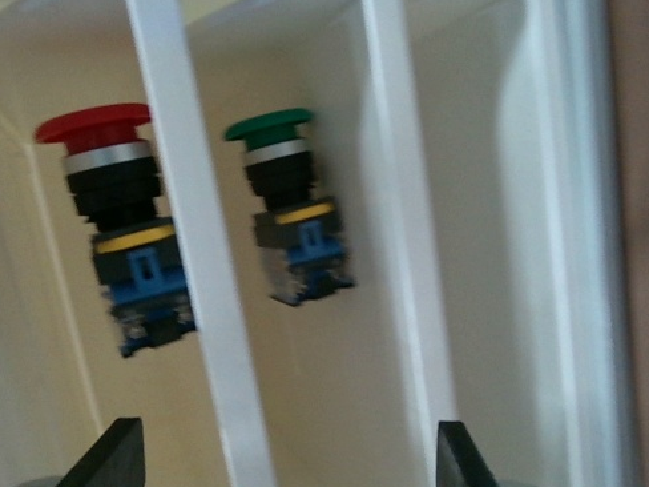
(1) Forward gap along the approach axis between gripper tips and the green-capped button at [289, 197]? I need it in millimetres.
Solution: 54 millimetres.
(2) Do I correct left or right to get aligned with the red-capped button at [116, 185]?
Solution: Left.
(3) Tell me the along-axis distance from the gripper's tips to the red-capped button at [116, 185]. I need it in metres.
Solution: 0.007 metres.
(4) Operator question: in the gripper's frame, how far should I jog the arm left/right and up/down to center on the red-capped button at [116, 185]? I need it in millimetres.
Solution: 55 millimetres to the left, 84 millimetres up.
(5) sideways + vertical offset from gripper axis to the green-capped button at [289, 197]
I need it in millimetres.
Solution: 3 millimetres to the left, 82 millimetres up.
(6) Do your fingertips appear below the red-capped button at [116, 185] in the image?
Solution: Yes.
